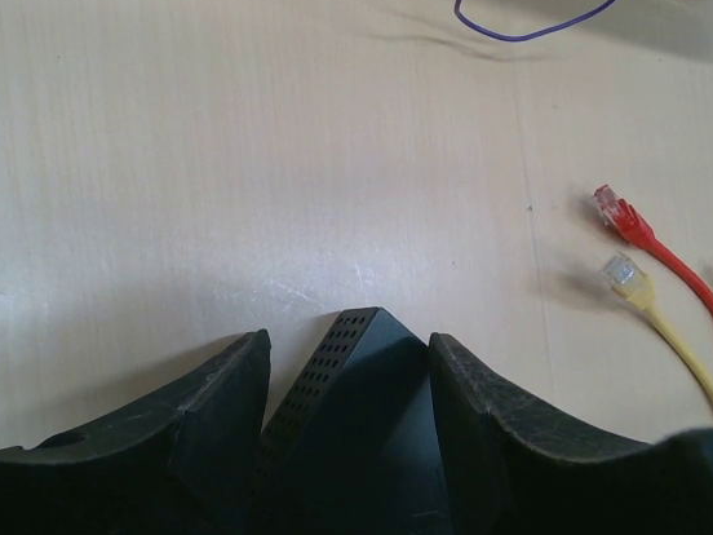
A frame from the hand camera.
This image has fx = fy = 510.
Query: Looking at this photo, would you say point x=9, y=215 is nearer to the camera than point x=269, y=128? Write 1 for yes and 0 for no.
Result: 1
Query: Please compare point x=113, y=116 and point x=354, y=195 and say which is nearer to the camera.
Result: point x=113, y=116
Query: Taking depth into account, what's the distance between point x=120, y=248 and point x=354, y=195? Measure in millimetres.
Result: 76
Query: What is the true 3D distance from point x=32, y=264 to point x=269, y=128? Measure in millimetres.
Result: 78
Query: How far from the camera would you say point x=421, y=172 is? Measure in millimetres.
Result: 189
Query: Calculate the distance from point x=421, y=172 to point x=9, y=215. Measure in millimetres.
Result: 129
